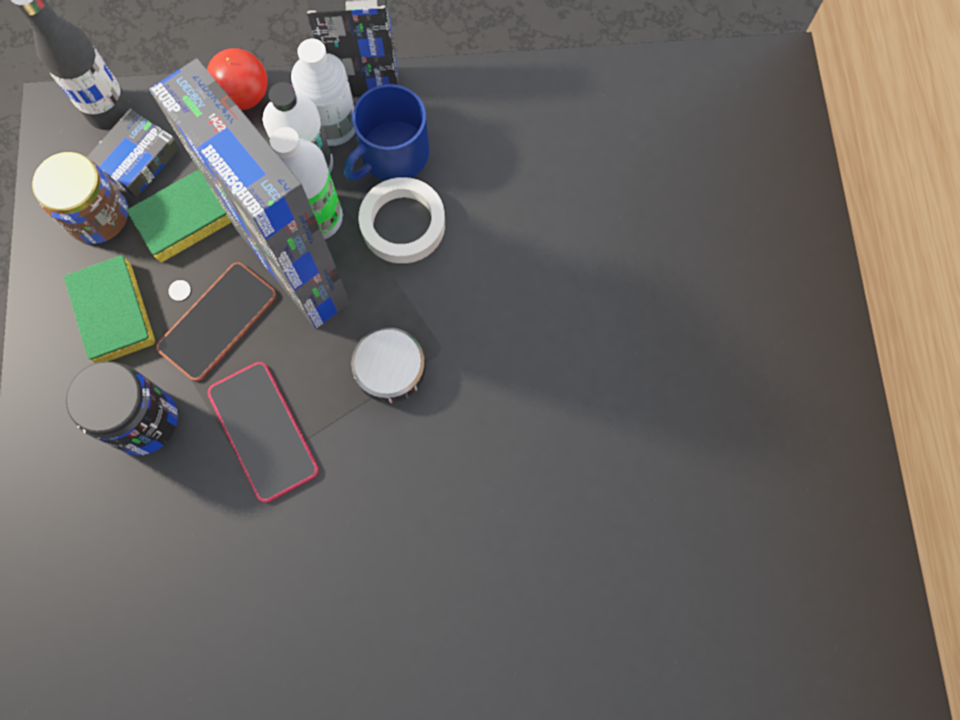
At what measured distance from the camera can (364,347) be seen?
106.3 cm

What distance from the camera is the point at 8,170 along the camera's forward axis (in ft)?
6.66

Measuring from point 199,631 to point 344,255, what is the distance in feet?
1.55

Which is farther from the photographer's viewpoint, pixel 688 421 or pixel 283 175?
pixel 688 421

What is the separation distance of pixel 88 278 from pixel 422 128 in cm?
44.2

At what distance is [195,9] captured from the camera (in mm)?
2148

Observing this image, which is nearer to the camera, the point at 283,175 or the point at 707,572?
the point at 283,175

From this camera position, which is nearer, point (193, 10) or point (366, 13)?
point (366, 13)

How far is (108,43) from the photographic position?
2.12 m

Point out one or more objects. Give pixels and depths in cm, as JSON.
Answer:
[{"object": "sponge", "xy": [178, 216], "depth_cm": 111.7}]

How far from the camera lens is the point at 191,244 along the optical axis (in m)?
1.13

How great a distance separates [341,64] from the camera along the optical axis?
3.546 ft

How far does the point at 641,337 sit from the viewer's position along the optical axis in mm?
1104

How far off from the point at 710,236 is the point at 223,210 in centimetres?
60.8

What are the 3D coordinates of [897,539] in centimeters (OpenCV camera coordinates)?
(47.7, 20.5, 103.6)

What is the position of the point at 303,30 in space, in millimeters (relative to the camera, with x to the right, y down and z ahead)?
(-415, -774, 2131)

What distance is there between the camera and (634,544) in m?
1.03

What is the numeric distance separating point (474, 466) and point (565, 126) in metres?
0.46
